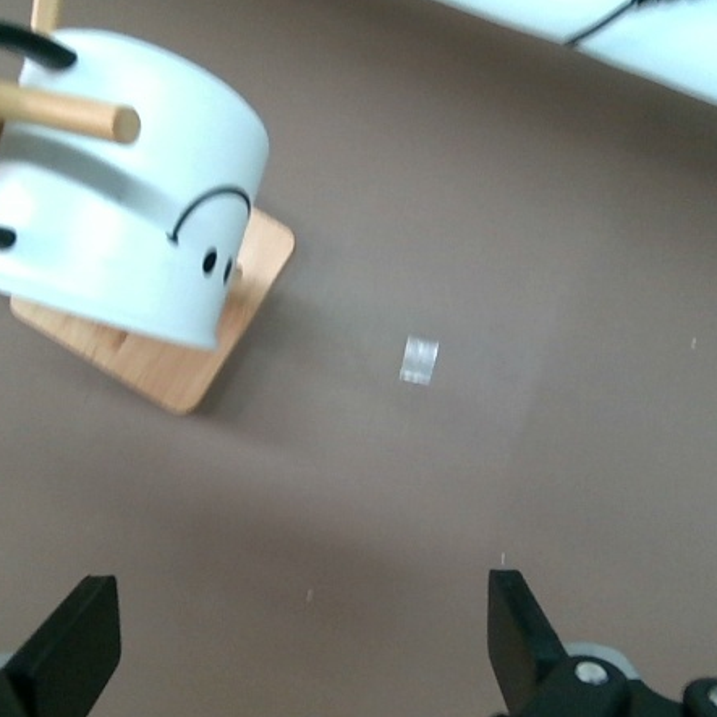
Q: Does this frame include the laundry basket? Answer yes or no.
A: no
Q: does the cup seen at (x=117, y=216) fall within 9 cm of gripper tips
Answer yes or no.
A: no
